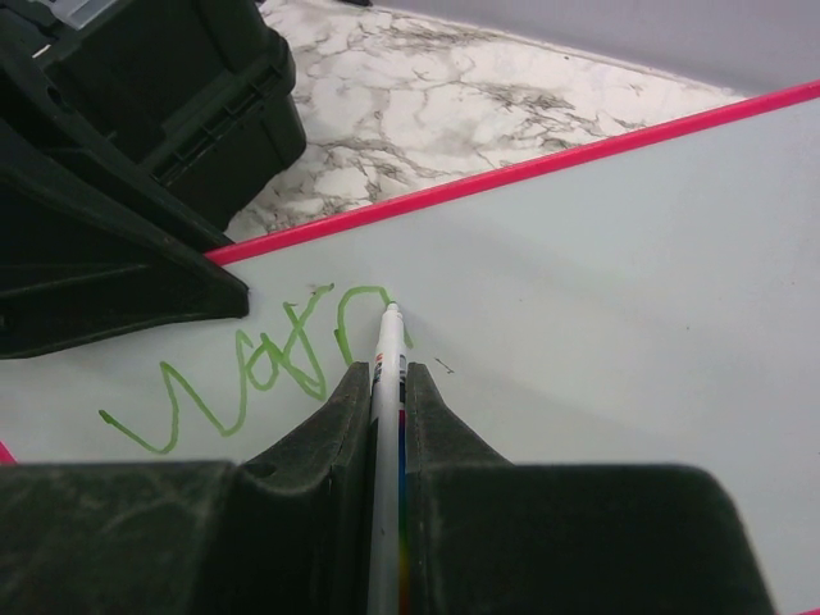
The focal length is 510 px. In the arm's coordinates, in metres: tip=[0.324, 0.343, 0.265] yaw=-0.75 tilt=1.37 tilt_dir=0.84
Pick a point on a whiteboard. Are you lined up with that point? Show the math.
Whiteboard: pixel (616, 308)
Where the gripper would land if lowered vertically: (392, 376)
Offset right in the image ≈ 0.082 m
Offset up in the image ≈ 0.041 m
Image right, in the arm's axes = (cos(yaw), sin(yaw)) = (cos(-0.75), sin(-0.75)) = (0.732, -0.682)
Image up, in the arm's axes = (-sin(yaw), cos(yaw)) = (0.682, 0.732)
Move = offset right × image right + offset up × image up = 0.082 × (0.732, -0.682) + 0.041 × (0.682, 0.732) = (0.088, -0.026) m
New position = tip + move = (0.324, 0.343) + (0.088, -0.026) = (0.412, 0.317) m
Distance to move = √(0.088² + (-0.026)²) = 0.092 m
Lined up (within 0.02 m)? 0.092 ≥ 0.02, so no
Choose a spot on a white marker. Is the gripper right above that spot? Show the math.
White marker: pixel (391, 352)
Where the gripper would land if lowered vertically: (392, 376)
Offset right in the image ≈ 0.000 m
Offset up in the image ≈ 0.007 m
Image right, in the arm's axes = (cos(yaw), sin(yaw)) = (cos(-0.75), sin(-0.75)) = (0.732, -0.682)
Image up, in the arm's axes = (-sin(yaw), cos(yaw)) = (0.682, 0.732)
Move = offset right × image right + offset up × image up = 0.000 × (0.732, -0.682) + 0.007 × (0.682, 0.732) = (0.005, 0.005) m
New position = tip + move = (0.324, 0.343) + (0.005, 0.005) = (0.329, 0.348) m
Distance to move = √(0.005² + 0.005²) = 0.007 m
Lined up (within 0.02 m)? 0.007 < 0.02, so yes
